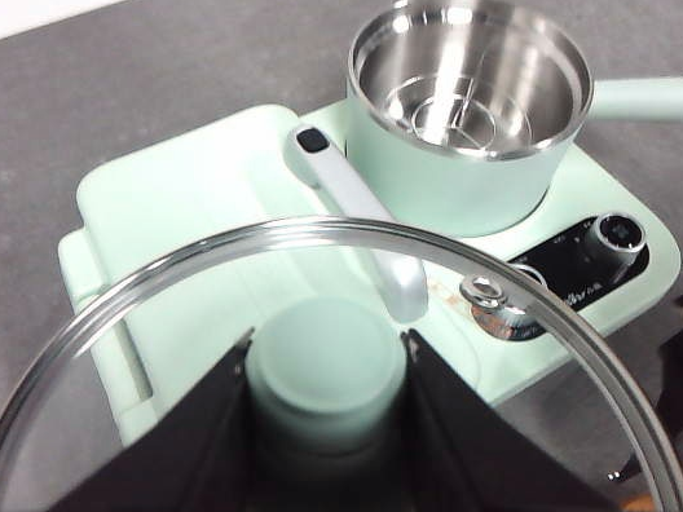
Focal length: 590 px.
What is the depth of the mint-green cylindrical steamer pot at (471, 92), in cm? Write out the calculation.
True size ≈ 16.0 cm
Edges: (471, 235), (544, 17)
Size in the image = √((544 - 471)² + (235 - 17)²) = 230 px
Distance from the camera = focal length · true size / size in the image = 590 · 16.0 / 230 = 41.0 cm
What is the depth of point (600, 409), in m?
0.39
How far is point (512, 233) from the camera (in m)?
0.41
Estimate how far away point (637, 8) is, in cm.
66.0
